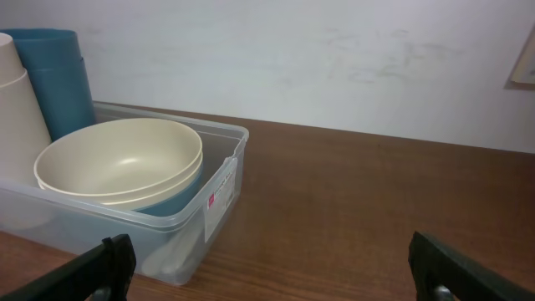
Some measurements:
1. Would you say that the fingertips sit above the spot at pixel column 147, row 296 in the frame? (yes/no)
Yes.
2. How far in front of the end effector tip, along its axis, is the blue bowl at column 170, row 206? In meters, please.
Looking down the gripper's axis, the fingertips are behind the blue bowl at column 170, row 206 by 0.16 meters.
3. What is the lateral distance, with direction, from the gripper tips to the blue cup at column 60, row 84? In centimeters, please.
The arm's lateral step to align the jaws with the blue cup at column 60, row 84 is 24 centimeters to the left.
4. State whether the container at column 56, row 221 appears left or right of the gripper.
Compared with the jaws, the container at column 56, row 221 is off to the left.
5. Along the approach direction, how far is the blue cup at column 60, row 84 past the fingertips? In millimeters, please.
Along the gripper's pointing direction, the blue cup at column 60, row 84 lies ahead of the fingertips by 246 millimeters.
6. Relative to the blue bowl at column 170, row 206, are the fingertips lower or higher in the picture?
The fingertips are lower in the picture.
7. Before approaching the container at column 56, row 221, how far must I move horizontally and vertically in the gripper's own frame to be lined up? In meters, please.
To line the gripper up with the container at column 56, row 221 in its own frame, it should move 0.20 meters to the left and 0.09 meters down.
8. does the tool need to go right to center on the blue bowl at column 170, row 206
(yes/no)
No.
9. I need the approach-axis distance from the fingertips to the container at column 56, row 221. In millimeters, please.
Along the tool axis, the container at column 56, row 221 sits beyond the tool tip by 127 millimeters.
